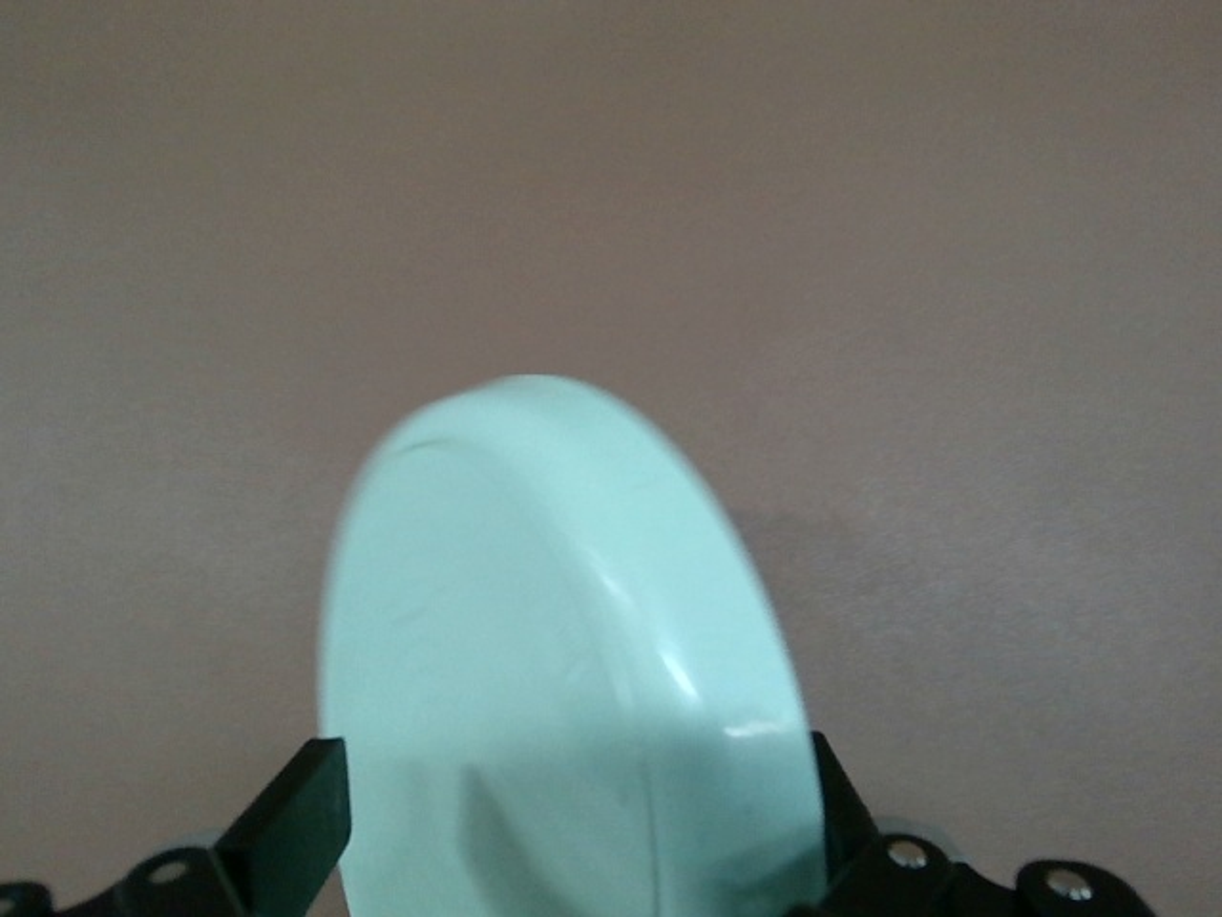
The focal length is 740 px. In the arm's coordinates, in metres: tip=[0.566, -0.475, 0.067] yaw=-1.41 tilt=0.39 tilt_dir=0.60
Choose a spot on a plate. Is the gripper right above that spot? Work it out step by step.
Plate: pixel (558, 688)
Spot straight below the gripper: (570, 746)
Error right in the image ~ 0.005 m
Error up in the image ~ 0.013 m
Image right, in the arm's axes = (cos(yaw), sin(yaw)) = (cos(-1.41), sin(-1.41)) = (0.160, -0.987)
Image up, in the arm's axes = (-sin(yaw), cos(yaw)) = (0.987, 0.160)
Move = error right * image right + error up * image up = 0.005 * (0.160, -0.987) + 0.013 * (0.987, 0.160) = (0.014, -0.003) m
Target = tip + move = (0.566, -0.475) + (0.014, -0.003) = (0.580, -0.478) m
Length of the move = sqrt(0.014**2 + (-0.003)**2) = 0.014 m
Lined up (within 0.02 m)? 0.014 < 0.02, so yes
